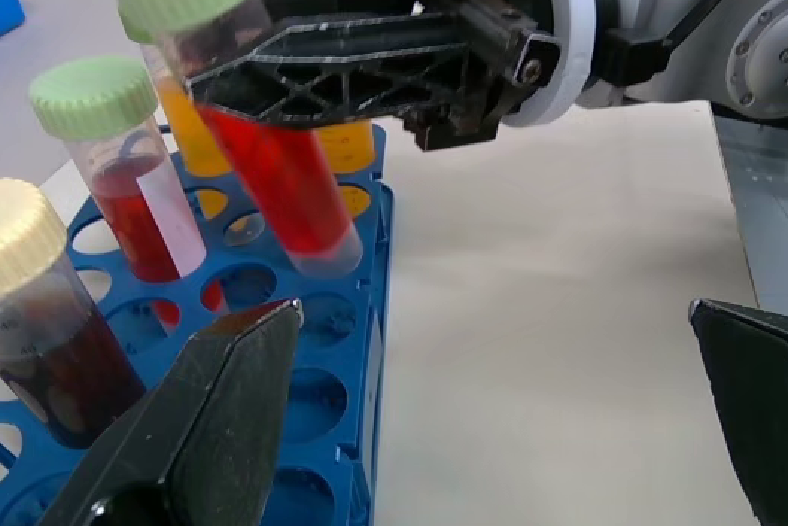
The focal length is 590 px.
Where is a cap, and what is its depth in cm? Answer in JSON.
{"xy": [94, 97], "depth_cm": 16.8}
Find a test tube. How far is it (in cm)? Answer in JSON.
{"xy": [43, 336], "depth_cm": 14.5}
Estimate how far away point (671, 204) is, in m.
0.321
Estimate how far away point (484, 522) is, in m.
0.196
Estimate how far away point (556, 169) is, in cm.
34.6
